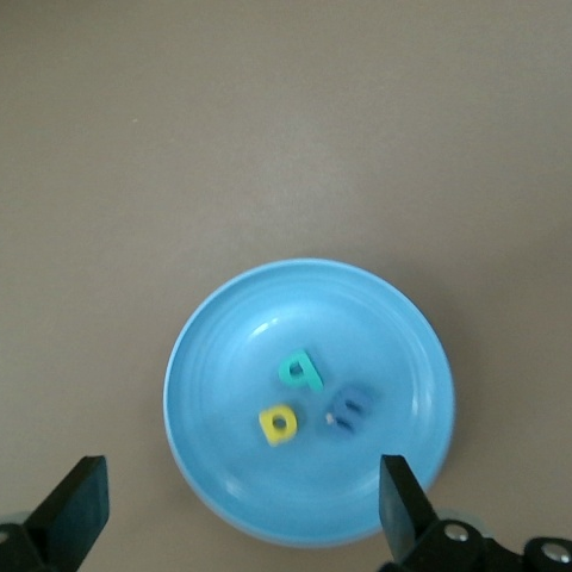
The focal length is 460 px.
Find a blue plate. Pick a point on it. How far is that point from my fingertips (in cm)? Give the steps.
Where the fingertips would meet: pixel (245, 465), depth ~ 16.4 cm
Blue plate: pixel (300, 491), depth ~ 33.1 cm
Ahead = object depth - fingertip depth = 33.1 - 16.4 = 16.7 cm
Right of the fingertips ~ 2.9 cm
Down from the fingertips ~ 8.2 cm
Straight-line distance = sqrt(ahead**2 + right**2 + down**2) = sqrt(16.7**2 + 2.9**2 + 8.2**2) = 18.8 cm
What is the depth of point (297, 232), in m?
0.34
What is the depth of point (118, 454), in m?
0.35
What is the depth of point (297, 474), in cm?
33.3
